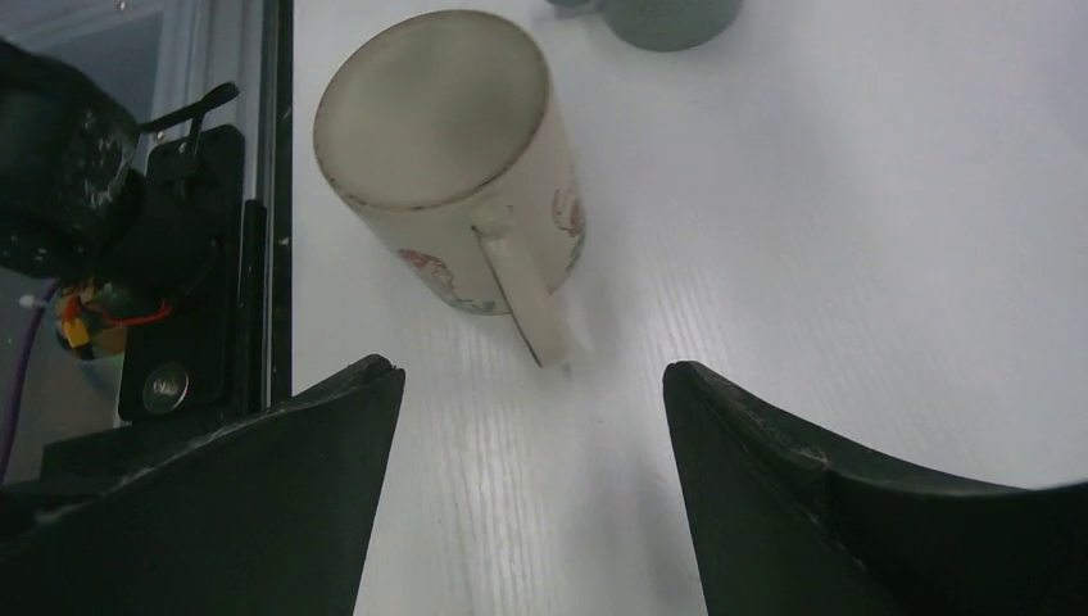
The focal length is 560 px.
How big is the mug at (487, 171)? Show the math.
True size ~ 13.8 cm
Edges: (363, 47), (576, 260)
Size in pixels = sqrt((576 - 363)**2 + (260 - 47)**2) = 301 px
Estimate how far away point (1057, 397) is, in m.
0.233
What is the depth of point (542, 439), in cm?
27.2
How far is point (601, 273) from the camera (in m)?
0.296
